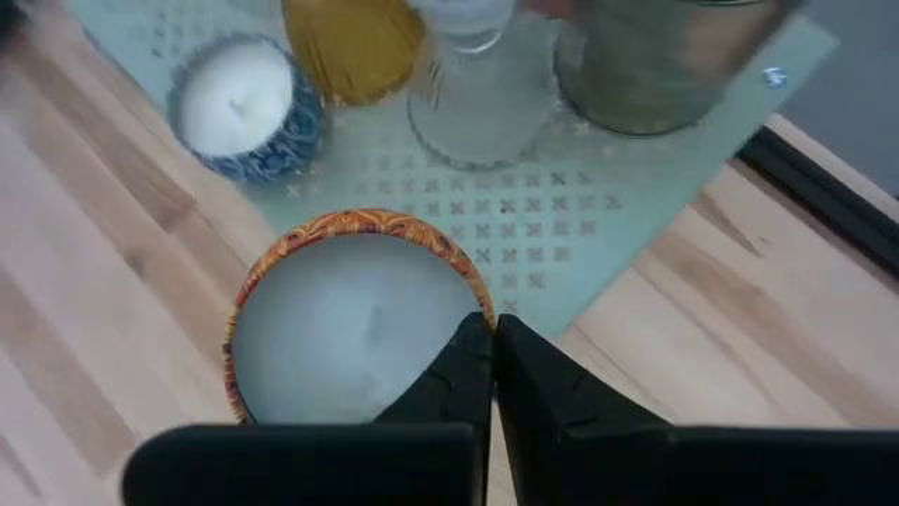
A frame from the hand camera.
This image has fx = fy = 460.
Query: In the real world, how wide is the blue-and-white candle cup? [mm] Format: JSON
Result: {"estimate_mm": 67}
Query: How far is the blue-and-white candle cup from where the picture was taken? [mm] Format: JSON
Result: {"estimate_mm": 191}
